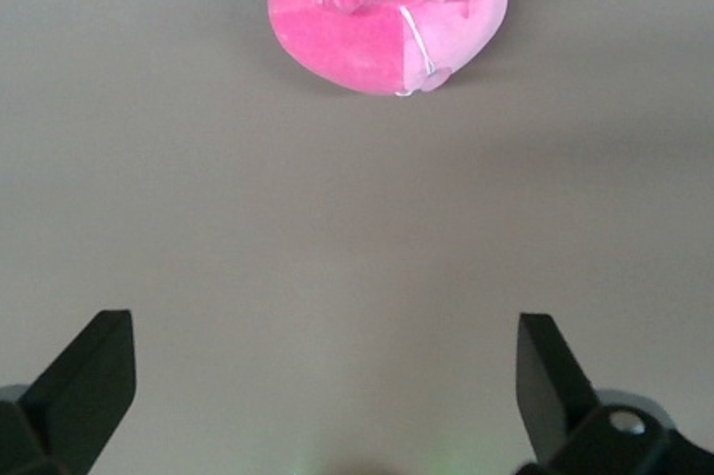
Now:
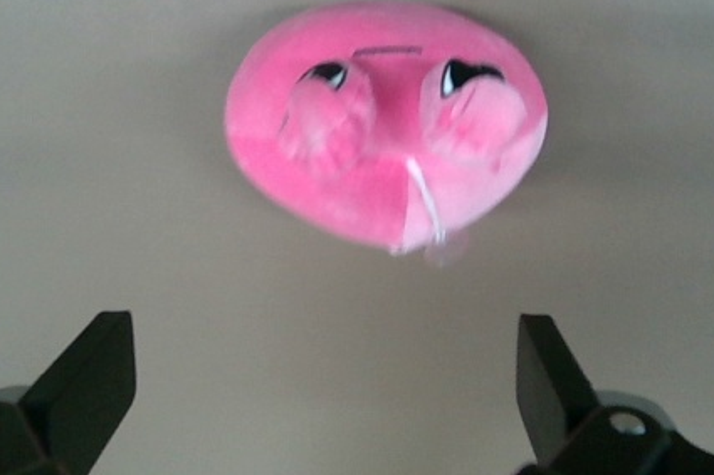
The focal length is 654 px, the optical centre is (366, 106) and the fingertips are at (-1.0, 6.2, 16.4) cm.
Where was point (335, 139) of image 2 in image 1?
out of view
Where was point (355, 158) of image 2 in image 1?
out of view
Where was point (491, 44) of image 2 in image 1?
out of view
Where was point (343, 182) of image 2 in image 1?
[357, 32]
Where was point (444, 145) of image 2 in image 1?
out of view
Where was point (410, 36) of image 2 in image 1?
out of view
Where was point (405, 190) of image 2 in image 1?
[402, 32]
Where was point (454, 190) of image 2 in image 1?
[436, 29]
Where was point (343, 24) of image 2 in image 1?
out of view
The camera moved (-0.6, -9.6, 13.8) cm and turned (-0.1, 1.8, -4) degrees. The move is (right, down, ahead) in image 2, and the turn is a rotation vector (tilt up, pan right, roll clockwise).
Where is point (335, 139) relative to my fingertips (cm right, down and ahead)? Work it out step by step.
Match in image 1: out of view, so can't triangulate
Depth: about 27.6 cm
Right of the camera = (x - centre x) * depth / focal length = (335 - 366) * 27.6 / 654 = -1.3 cm
Down from the camera = (y - centre y) * depth / focal length = (139 - 106) * 27.6 / 654 = 1.4 cm
Offset = (right, down, depth) - fingertips = (-1.3, 1.4, 27.6) - (-1.0, 6.2, 16.4) = (-0.3, -4.8, 11.2) cm
If I closed now, would that point be between the fingertips? no
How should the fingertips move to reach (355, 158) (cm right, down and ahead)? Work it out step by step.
Match in image 1: out of view, so can't triangulate
Depth: about 28.9 cm
Right of the camera = (x - centre x) * depth / focal length = (355 - 366) * 28.9 / 654 = -0.5 cm
Down from the camera = (y - centre y) * depth / focal length = (158 - 106) * 28.9 / 654 = 2.3 cm
Offset = (right, down, depth) - fingertips = (-0.5, 2.3, 28.9) - (-1.0, 6.2, 16.4) = (0.5, -3.9, 12.5) cm
If I closed now, would that point be between the fingertips? no
